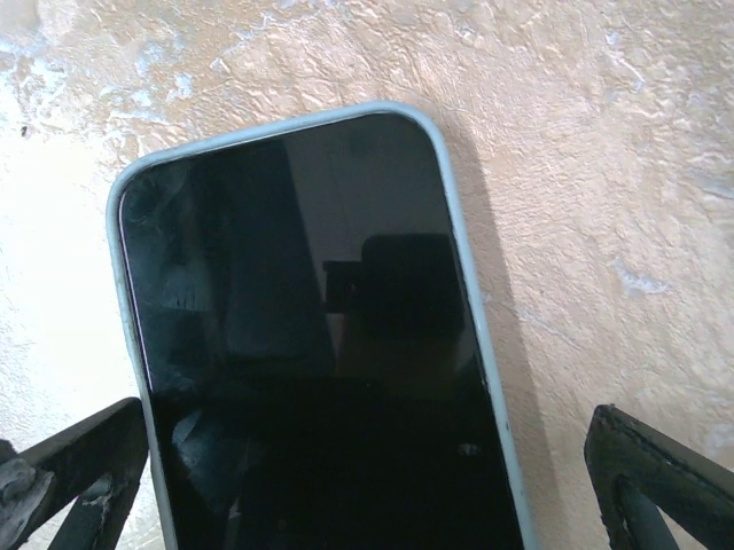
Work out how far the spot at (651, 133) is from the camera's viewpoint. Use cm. 9.9 centimeters
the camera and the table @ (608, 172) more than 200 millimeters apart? no
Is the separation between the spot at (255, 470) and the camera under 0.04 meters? no
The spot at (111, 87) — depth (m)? 0.105 meters
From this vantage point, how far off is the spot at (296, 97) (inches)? 4.1 inches
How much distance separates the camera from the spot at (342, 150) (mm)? 95 millimeters
